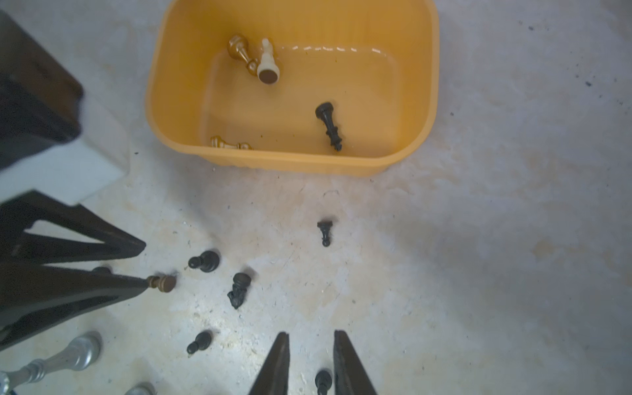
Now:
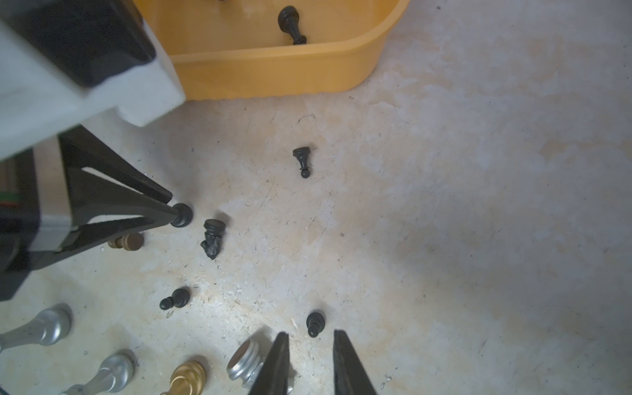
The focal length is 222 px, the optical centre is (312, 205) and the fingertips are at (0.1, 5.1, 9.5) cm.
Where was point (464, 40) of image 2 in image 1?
[472, 144]
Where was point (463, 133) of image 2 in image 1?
[466, 224]
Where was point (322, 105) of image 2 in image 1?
[346, 184]
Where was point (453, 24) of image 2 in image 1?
[464, 129]
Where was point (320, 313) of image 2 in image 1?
[327, 372]
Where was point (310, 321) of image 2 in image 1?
[319, 381]
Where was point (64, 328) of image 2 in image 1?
[94, 355]
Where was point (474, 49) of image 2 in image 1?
[480, 153]
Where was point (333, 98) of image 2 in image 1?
[356, 179]
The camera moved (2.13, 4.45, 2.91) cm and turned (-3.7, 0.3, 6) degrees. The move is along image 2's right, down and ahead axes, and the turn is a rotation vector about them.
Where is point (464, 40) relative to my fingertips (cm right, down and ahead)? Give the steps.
Match in image 1: (472, 144)
Lens distortion: small, but non-square pixels can throw off triangulation
Estimated depth ≈ 19.1 cm
Right of the camera ≈ 13.2 cm
Down from the camera ≈ -13.3 cm
Offset = (right, down, depth) - fingertips = (13.2, -13.3, 19.1) - (0.1, 5.1, 9.5) = (13.1, -18.4, 9.6) cm
Between the fingers? no
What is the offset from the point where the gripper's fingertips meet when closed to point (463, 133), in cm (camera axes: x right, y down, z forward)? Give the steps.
Match in image 1: (466, 224)
Lens distortion: small, but non-square pixels can throw off triangulation
Estimated depth ≈ 18.6 cm
Right of the camera ≈ 12.7 cm
Down from the camera ≈ -5.7 cm
Offset = (right, down, depth) - fingertips = (12.7, -5.7, 18.6) - (0.1, 5.1, 9.5) = (12.6, -10.8, 9.1) cm
Between the fingers? no
